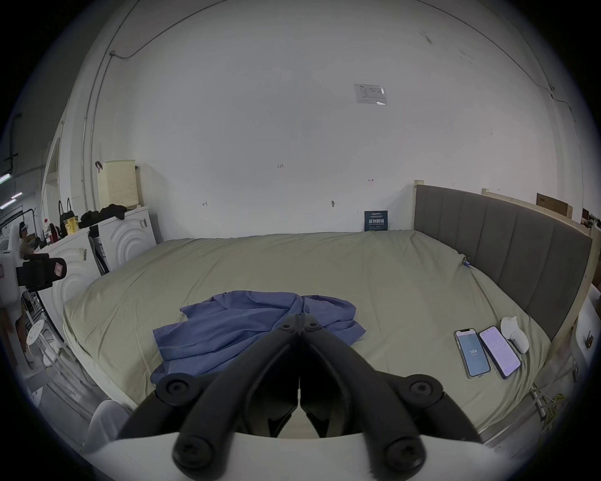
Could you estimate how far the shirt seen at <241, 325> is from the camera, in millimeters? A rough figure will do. The camera is 399 mm from the shirt seen at <241, 325>.
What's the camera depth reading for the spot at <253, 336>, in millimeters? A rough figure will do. Roughly 378 mm.
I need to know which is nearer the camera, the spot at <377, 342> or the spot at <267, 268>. Looks like the spot at <377, 342>.
